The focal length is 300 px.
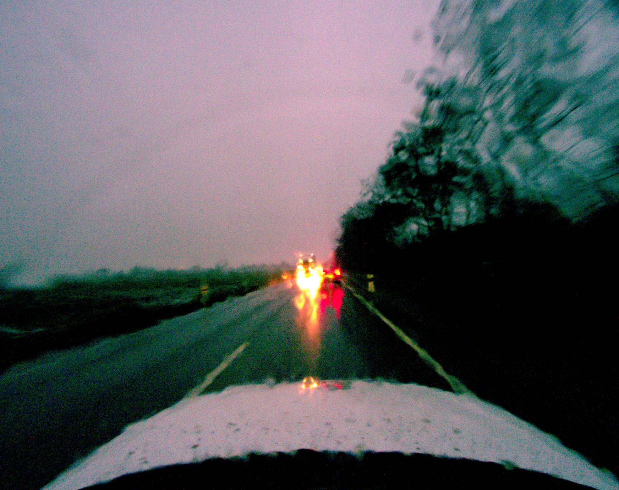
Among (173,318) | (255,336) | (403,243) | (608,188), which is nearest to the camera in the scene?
(255,336)

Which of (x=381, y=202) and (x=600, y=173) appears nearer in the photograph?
(x=600, y=173)

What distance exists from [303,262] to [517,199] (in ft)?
149

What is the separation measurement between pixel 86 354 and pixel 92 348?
0.31m

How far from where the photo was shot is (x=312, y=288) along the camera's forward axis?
2272 cm

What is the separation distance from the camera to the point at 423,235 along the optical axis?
23.9 m

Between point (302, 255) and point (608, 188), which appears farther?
point (302, 255)

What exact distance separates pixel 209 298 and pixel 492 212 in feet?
50.8

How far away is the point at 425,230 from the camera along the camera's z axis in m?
27.5

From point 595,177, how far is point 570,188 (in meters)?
2.18

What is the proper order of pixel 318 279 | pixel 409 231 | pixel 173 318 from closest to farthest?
pixel 173 318 < pixel 318 279 < pixel 409 231

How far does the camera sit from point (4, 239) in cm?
841

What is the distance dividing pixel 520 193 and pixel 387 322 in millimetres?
9436

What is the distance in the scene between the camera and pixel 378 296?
16.8 m

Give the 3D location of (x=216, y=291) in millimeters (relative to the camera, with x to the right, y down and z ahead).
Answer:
(-5666, 2842, 18751)

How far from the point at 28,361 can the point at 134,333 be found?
7.45 feet

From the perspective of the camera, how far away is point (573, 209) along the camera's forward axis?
34.6 feet

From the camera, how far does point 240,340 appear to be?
6359mm

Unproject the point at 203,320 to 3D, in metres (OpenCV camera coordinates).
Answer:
(-5.12, 3.65, 14.82)

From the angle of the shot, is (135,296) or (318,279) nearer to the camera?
(318,279)

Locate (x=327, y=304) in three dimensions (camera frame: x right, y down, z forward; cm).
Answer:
(133, 439, 2239)

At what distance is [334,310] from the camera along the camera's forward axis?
73.6ft

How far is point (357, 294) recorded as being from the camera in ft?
54.3
